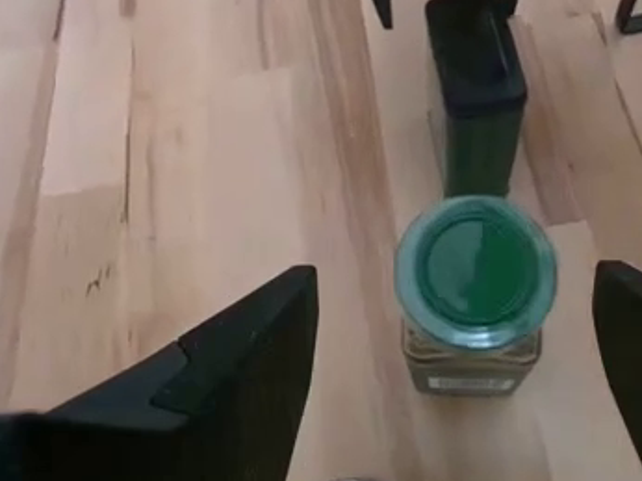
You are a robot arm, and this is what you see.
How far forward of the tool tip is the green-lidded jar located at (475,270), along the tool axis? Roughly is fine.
5 centimeters ahead.
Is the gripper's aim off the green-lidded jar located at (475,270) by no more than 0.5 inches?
no
